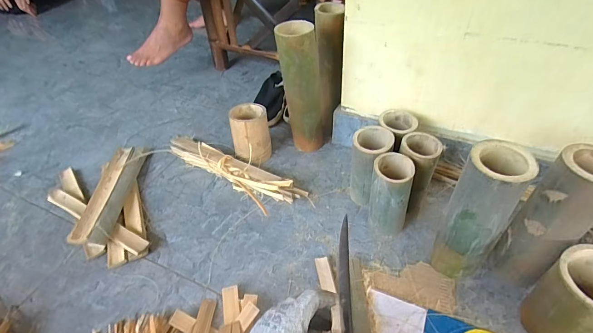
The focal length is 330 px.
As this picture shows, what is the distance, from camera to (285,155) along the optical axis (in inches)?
35.20

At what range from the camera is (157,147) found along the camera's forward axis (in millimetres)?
946

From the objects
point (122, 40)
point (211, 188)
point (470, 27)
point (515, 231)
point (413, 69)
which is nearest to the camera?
point (515, 231)

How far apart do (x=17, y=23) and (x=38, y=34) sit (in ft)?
0.723

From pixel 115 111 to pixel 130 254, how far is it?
62.9cm

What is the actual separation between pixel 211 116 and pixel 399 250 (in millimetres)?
689

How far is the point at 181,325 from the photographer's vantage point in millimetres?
571

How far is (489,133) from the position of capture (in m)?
0.726

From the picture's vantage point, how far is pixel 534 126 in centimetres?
66.9

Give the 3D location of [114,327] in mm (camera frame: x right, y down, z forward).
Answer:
(-319, 282, 584)

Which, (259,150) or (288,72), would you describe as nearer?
(288,72)

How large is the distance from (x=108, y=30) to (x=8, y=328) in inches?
56.85

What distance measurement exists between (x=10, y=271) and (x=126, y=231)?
0.251 m

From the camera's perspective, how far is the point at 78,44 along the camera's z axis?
1.554m

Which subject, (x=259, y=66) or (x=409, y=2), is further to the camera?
(x=259, y=66)

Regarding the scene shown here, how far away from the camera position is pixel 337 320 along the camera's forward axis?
1.282ft

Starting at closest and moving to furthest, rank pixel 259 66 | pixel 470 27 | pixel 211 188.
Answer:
pixel 470 27
pixel 211 188
pixel 259 66

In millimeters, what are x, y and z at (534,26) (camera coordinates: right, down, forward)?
(409, -240, 573)

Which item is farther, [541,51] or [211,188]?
[211,188]

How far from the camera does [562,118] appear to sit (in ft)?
2.084

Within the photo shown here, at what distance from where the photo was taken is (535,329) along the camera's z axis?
0.531 meters

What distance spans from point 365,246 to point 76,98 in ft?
3.678

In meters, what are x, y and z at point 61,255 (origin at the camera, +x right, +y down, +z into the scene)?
(-0.496, 0.187, 0.702)
